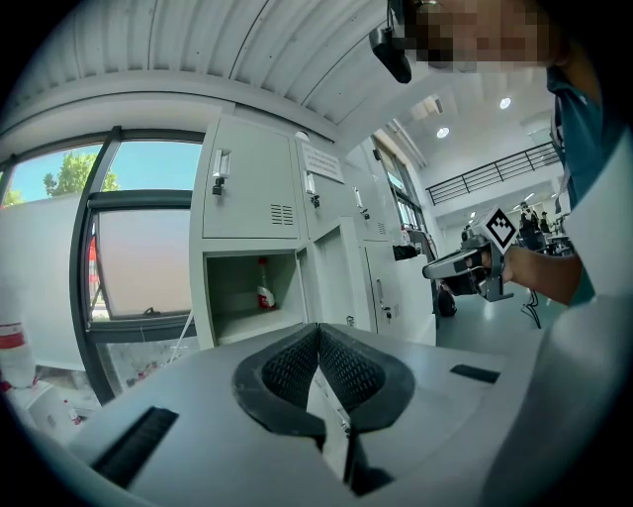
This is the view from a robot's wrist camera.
pixel (378,123) camera distance: 1.28 m
pixel (431,169) camera depth: 4.82 m
spatial distance pixel (431,169) to pixel (373,177): 6.56 m
depth at pixel (253,189): 0.39 m
estimated depth of pixel (346,124): 1.44 m
